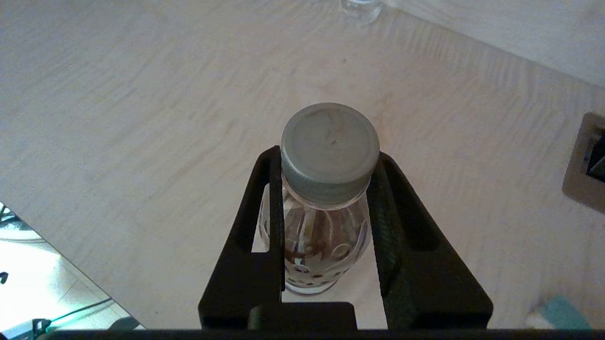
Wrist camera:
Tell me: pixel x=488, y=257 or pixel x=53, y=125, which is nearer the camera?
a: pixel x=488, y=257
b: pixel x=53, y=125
a
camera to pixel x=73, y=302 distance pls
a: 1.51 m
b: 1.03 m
b
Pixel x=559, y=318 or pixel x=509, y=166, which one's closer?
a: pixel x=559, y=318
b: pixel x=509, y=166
a
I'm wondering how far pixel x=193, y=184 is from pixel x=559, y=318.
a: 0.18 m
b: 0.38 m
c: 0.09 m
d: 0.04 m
b
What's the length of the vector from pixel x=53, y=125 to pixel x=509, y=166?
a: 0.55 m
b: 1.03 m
a
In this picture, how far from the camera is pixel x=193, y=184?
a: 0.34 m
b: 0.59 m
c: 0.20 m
a
